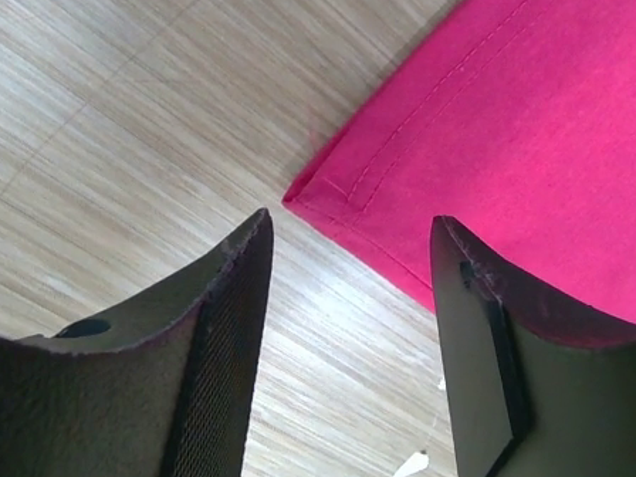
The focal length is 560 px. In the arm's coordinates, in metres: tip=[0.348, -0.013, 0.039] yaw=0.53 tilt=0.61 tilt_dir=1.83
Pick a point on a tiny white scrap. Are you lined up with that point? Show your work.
Tiny white scrap: at (418, 462)
Going straight down, the gripper lands at: (340, 194)
Error right in the picture ≈ 0.030 m
Error up in the picture ≈ -0.116 m
Picture right, in the arm's axes = (cos(yaw), sin(yaw)) = (cos(0.53), sin(0.53)) = (0.863, 0.506)
Picture up, in the arm's axes = (-sin(yaw), cos(yaw)) = (-0.506, 0.863)
Move = error right · picture right + error up · picture up = 0.030 · (0.863, 0.506) + (-0.116) · (-0.506, 0.863) = (0.085, -0.085) m
New position = tip + move = (0.348, -0.013) + (0.085, -0.085) = (0.433, -0.098) m
Distance to move = √(0.085² + (-0.085)²) = 0.120 m
Lined up (within 0.02 m)? 0.120 ≥ 0.02, so no
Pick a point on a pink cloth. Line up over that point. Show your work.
Pink cloth: at (611, 111)
Going straight down, the gripper lands at: (340, 194)
Error right in the picture ≈ 0.089 m
Error up in the picture ≈ 0.024 m
Picture right, in the arm's axes = (cos(yaw), sin(yaw)) = (cos(0.53), sin(0.53)) = (0.863, 0.506)
Picture up, in the arm's axes = (-sin(yaw), cos(yaw)) = (-0.506, 0.863)
Move = error right · picture right + error up · picture up = 0.089 · (0.863, 0.506) + 0.024 · (-0.506, 0.863) = (0.065, 0.066) m
New position = tip + move = (0.348, -0.013) + (0.065, 0.066) = (0.413, 0.053) m
Distance to move = √(0.065² + 0.066²) = 0.093 m
Lined up to begin with (within 0.02 m)? 0.093 ≥ 0.02, so no
